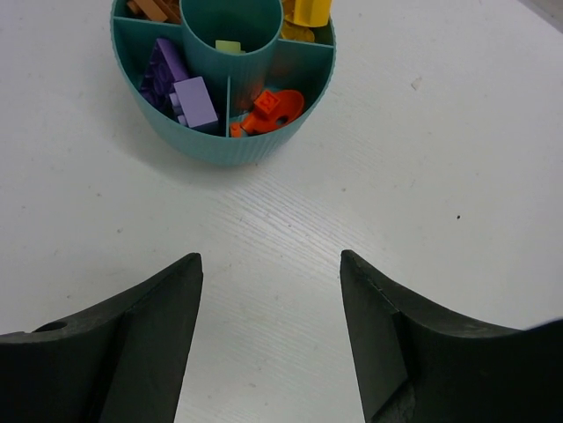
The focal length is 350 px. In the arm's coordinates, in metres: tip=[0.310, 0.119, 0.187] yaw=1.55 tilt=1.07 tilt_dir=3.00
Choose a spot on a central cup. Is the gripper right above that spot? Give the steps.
Central cup: at (251, 22)
Where the gripper would land: (238, 269)
Offset right in the picture ≈ -0.002 m
Offset up in the picture ≈ 0.173 m
Picture right, in the arm's axes = (cos(yaw), sin(yaw)) = (cos(1.55), sin(1.55)) = (0.021, 1.000)
Picture up, in the arm's axes = (-sin(yaw), cos(yaw)) = (-1.000, 0.021)
Move = offset right × picture right + offset up × picture up = -0.002 × (0.021, 1.000) + 0.173 × (-1.000, 0.021) = (-0.173, 0.002) m
Goal = tip + move = (0.310, 0.119) + (-0.173, 0.002) = (0.137, 0.121) m
Length of the move = √((-0.173)² + 0.002²) = 0.173 m
Lined up (within 0.02 m)? 0.173 ≥ 0.02, so no
